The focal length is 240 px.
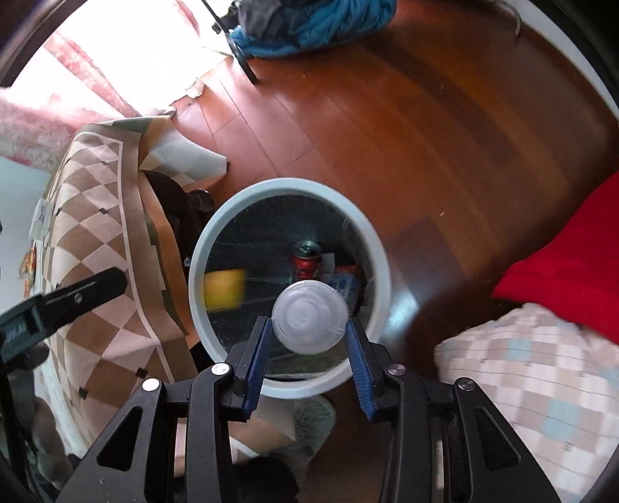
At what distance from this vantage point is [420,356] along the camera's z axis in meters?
0.44

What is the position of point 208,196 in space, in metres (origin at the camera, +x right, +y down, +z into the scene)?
(-0.288, -0.192, 0.634)

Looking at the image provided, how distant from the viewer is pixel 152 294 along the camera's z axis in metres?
0.28

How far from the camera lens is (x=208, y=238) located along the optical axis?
29.2 cm

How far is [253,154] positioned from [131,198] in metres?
0.38

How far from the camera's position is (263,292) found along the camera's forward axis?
43.6 centimetres

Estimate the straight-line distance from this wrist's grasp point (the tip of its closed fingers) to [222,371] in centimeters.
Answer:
6.4

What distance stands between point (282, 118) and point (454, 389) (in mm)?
723

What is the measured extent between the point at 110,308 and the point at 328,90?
73.0cm

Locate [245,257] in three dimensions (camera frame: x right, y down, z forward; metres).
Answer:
(-0.097, -0.008, 0.369)

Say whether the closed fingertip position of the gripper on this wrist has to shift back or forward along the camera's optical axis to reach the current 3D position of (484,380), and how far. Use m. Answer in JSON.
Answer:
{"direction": "forward", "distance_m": 0.024}

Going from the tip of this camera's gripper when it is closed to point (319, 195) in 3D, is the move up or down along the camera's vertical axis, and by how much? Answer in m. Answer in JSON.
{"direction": "up", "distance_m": 0.107}

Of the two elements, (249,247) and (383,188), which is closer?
(249,247)

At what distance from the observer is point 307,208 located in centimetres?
30.4

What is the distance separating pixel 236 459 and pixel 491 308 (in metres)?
0.54

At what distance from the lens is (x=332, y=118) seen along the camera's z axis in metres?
0.56

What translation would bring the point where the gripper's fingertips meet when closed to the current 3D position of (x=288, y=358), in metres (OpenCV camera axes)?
(-0.027, 0.097, 0.183)

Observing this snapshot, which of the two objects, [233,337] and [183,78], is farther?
[183,78]

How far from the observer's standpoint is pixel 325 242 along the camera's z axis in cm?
43.5

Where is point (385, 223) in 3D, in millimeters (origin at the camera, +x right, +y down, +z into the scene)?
(167, -83, 493)

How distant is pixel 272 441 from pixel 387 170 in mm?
553

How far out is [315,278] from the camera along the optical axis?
16.93 inches

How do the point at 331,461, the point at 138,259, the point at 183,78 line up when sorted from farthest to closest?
1. the point at 183,78
2. the point at 331,461
3. the point at 138,259

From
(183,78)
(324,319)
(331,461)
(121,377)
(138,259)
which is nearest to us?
(324,319)

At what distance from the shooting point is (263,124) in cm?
62.0

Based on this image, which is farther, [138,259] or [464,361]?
[138,259]

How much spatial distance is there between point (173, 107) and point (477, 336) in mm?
1279
